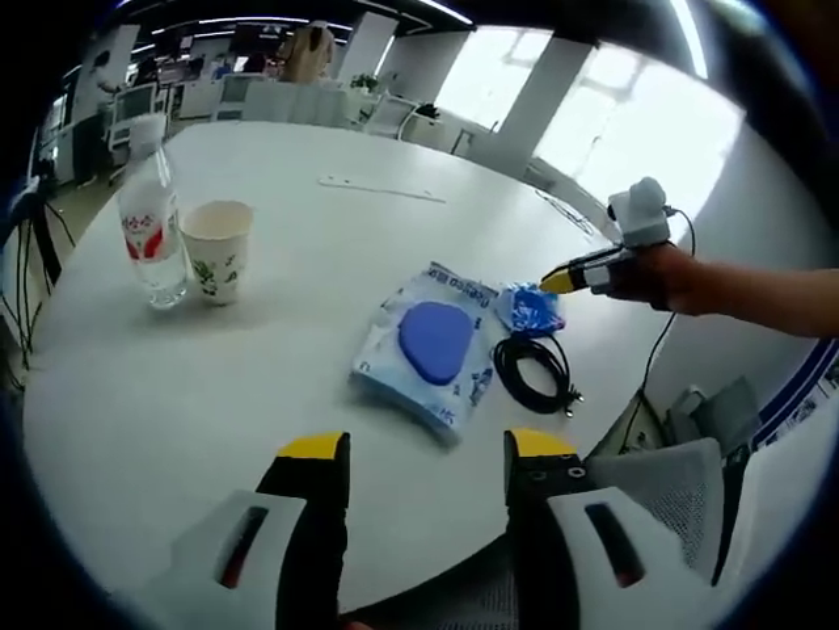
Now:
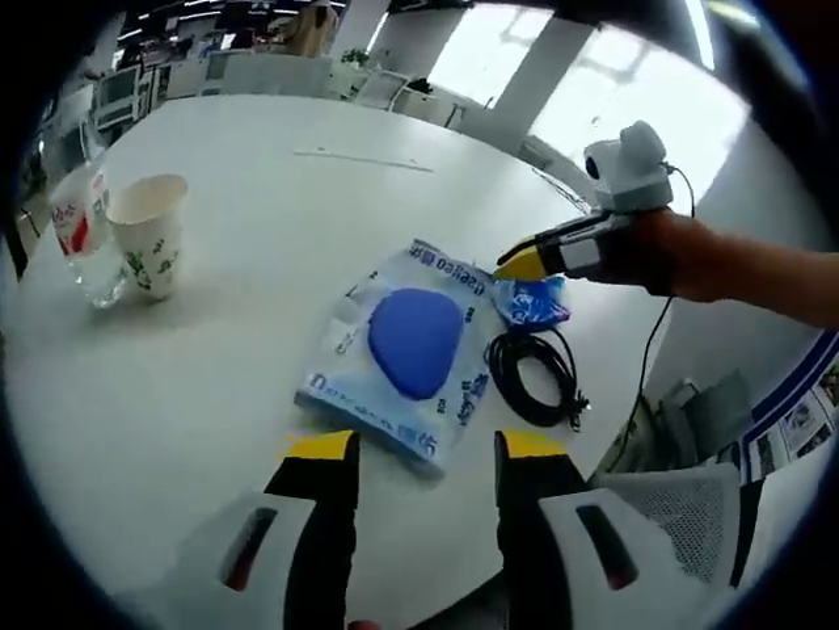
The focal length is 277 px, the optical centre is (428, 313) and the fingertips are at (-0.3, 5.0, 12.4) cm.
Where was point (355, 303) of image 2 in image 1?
[388, 313]
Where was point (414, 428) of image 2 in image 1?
[436, 405]
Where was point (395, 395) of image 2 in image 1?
[420, 381]
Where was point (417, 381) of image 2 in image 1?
[437, 371]
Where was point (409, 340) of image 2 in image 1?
[430, 341]
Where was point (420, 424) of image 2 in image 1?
[440, 402]
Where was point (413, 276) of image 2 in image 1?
[431, 292]
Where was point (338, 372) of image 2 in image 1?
[377, 363]
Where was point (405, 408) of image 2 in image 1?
[428, 390]
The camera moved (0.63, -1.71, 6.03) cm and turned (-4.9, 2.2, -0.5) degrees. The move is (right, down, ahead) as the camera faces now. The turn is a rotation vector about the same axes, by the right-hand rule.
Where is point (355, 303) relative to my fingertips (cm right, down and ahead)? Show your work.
In image 1: (388, 313)
Lens distortion: small
With the camera's turn undone = (388, 313) rotated by (4.9, -2.2, 0.5) degrees = (377, 289)
Parallax in x = 377 - 355 = 22 px
Pixels from centre = 377 - 428 = -51 px
Depth = (focal length × move right - pixels from centre × move ahead) / parallax = (277 × 0.63 - (-51) × 6.03) / 22 = (174.51 - (-307.53)) / 22 = 482.04 / 22 = 21.9 cm
Right of the camera = (x - centre x) × depth / focal length = (355 - 428) × 21.9 / 277 = -5.8 cm
Down from the camera = (y - centre y) × depth / focal length = (303 - 313) × 21.9 / 277 = -0.8 cm
Offset = (right, down, depth) - fingertips = (-5.8, -0.8, 21.9) - (-0.3, 5.0, 12.4) = (-5.5, -5.8, 9.5) cm
Is that point where the fingertips would close? no
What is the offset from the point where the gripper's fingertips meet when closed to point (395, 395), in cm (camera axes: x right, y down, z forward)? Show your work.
In image 1: (420, 381)
Lens distortion: small
With the camera's turn undone = (420, 381) rotated by (4.9, -2.2, 0.5) degrees = (409, 356)
Parallax in y = 356 - 395 = -39 px
Pixels from centre = 356 - 313 = 43 px
Depth = (focal length × move down - pixels from centre × move ahead) / parallax = (277 × (-1.71) - 43 × 6.03) / (-39) = (-473.67 - 259.29) / (-39) = -732.96 / (-39) = 18.8 cm
Right of the camera ≈ -2.3 cm
Down from the camera ≈ 5.8 cm
Offset = (right, down, depth) - fingertips = (-2.3, 5.8, 18.8) - (-0.3, 5.0, 12.4) = (-2.0, 0.8, 6.4) cm
Is that point where the fingertips would close? no
